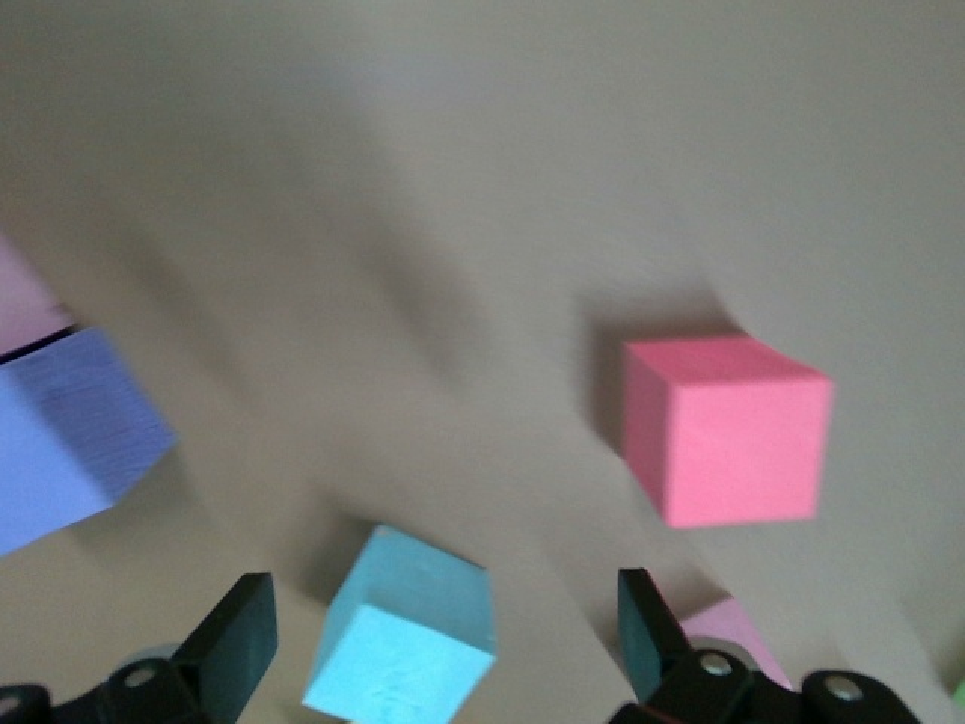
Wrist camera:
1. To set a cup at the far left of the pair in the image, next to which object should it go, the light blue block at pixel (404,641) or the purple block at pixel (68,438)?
The purple block.
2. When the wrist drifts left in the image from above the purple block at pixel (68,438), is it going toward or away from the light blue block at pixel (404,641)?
Away from.
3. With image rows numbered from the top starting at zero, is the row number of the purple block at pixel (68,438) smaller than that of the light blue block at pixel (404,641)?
Yes.
